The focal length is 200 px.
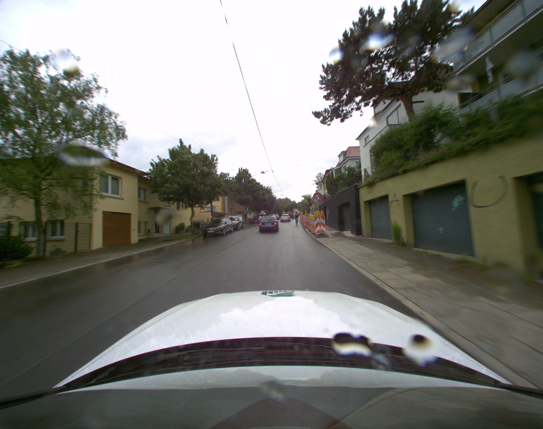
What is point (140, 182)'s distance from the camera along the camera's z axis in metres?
18.0

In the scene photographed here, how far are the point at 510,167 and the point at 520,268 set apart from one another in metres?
2.12

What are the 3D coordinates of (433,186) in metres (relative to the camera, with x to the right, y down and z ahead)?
(5.21, -0.87, 6.67)

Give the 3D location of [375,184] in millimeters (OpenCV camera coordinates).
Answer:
(5169, -1490, 10534)

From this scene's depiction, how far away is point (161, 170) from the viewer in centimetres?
1633

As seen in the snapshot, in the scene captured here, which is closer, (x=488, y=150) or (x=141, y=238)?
(x=488, y=150)

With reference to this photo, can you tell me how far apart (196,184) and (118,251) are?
7373 millimetres

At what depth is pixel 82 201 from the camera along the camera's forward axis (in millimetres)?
10843

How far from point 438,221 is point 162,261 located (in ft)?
31.5

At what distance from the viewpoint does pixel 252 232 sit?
695 inches

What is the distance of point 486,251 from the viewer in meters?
4.96

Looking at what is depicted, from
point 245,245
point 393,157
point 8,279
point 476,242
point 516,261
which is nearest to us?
point 516,261

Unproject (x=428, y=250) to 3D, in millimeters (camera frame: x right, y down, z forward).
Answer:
(5183, 1237, 6868)

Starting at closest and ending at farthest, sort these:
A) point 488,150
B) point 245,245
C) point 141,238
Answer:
point 488,150 < point 245,245 < point 141,238

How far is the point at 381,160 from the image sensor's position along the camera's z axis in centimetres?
945

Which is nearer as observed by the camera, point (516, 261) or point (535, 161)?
point (535, 161)

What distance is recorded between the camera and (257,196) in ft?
132

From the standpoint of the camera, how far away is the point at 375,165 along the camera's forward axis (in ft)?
38.4

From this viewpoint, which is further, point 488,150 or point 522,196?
point 488,150

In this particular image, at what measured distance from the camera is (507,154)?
4.40 metres

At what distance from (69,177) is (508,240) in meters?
17.4

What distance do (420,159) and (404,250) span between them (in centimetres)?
322

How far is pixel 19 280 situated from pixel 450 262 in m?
12.0
